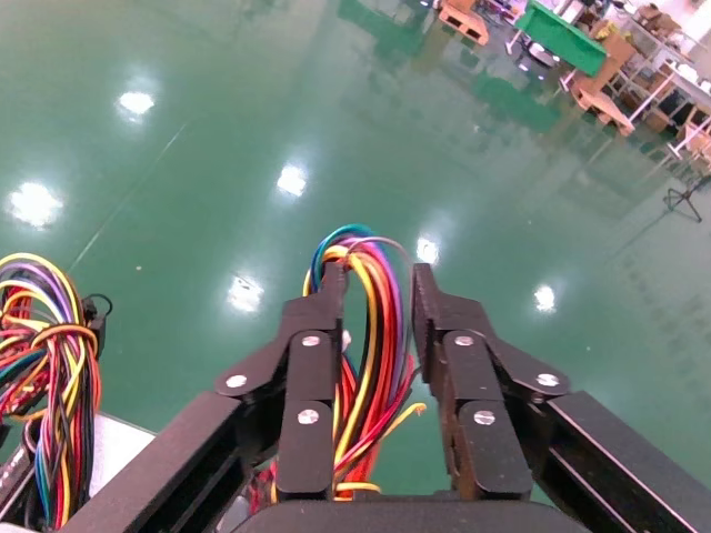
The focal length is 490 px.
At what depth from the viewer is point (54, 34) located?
199.5cm

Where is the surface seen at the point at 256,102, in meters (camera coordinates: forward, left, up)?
(2.308, 0.475, 0.781)

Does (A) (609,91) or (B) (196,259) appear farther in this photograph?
(A) (609,91)

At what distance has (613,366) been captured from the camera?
2243 mm

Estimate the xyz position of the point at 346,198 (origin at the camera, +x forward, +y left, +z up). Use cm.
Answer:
(216.2, 4.3, 30.3)

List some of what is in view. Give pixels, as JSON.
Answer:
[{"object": "wire tuft", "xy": [368, 333]}]

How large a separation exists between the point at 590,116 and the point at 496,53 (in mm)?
1013

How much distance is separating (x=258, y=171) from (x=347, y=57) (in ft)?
4.586

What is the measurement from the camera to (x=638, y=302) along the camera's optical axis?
2713mm

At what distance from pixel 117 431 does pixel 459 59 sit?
4.104m

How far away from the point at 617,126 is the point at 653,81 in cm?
78.3

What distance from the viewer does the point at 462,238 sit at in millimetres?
2357

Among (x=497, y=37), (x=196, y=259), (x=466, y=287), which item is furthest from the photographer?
(x=497, y=37)

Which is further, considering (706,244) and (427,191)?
(706,244)

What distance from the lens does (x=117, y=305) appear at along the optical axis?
1366 mm

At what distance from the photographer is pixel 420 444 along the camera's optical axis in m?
1.402

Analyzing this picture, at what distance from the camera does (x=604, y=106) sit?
4.517 meters

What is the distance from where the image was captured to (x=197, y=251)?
1614 mm
